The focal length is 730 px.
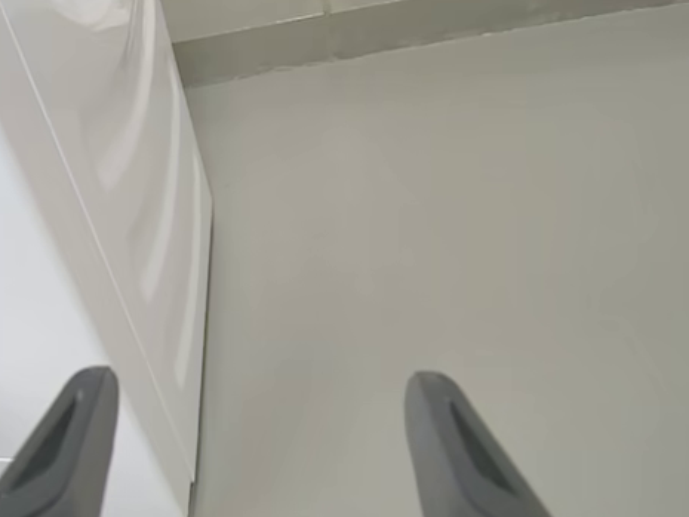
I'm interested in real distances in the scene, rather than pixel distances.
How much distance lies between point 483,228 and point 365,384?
21.8 cm

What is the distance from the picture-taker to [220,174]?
867 millimetres

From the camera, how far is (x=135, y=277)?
456 mm

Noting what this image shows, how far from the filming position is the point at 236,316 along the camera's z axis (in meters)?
0.678

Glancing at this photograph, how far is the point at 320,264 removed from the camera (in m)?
0.720

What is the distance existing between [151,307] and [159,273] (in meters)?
0.044

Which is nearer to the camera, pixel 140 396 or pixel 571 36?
pixel 140 396

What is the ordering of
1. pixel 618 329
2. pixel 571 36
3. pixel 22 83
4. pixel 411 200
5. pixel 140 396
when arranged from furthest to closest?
pixel 571 36 > pixel 411 200 > pixel 618 329 > pixel 140 396 > pixel 22 83

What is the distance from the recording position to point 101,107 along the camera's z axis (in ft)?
1.406

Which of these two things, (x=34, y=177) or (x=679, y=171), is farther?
(x=679, y=171)

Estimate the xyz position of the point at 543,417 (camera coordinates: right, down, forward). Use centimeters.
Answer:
(14.6, 11.9, 56.6)

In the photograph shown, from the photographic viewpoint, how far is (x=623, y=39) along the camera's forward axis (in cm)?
97.5

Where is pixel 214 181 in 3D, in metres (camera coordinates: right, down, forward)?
(-0.156, -0.092, 0.857)

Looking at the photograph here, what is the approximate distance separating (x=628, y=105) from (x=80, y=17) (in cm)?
64.8

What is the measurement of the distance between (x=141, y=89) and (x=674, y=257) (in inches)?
18.72

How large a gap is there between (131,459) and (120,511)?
64mm

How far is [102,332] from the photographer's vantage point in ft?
1.251

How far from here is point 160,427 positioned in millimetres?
462

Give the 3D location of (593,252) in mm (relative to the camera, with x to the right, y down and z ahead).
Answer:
(220, -5, 689)

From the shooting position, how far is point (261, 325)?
66.6cm

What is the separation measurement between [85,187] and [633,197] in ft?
1.795

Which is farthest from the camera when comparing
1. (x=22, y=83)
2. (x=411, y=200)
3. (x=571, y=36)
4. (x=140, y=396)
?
(x=571, y=36)
